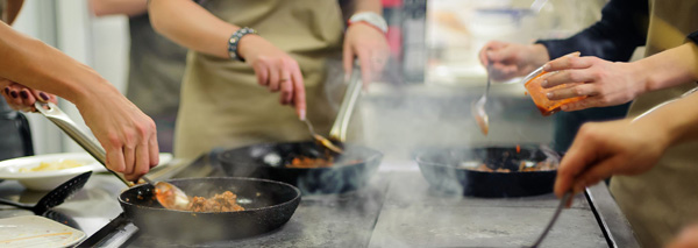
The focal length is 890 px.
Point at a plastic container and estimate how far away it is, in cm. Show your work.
Location: (542, 92)
Opposite edges: (524, 78), (564, 104)
Size in pixels = √((564 - 524)² + (104 - 78)²) = 48 px
Real size ≈ 7.1 cm
Depth = focal length · real size / size in pixels = 890 · 7.1 / 48 = 131.6 cm
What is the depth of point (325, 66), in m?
1.901
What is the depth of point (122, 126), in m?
1.164
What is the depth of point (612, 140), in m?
1.013
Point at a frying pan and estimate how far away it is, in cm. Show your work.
Location: (186, 222)
Opposite edges: (37, 108), (284, 222)
Size in pixels = √((284 - 37)² + (222 - 108)²) = 272 px
Real size ≈ 37.6 cm
Depth = focal length · real size / size in pixels = 890 · 37.6 / 272 = 123.0 cm
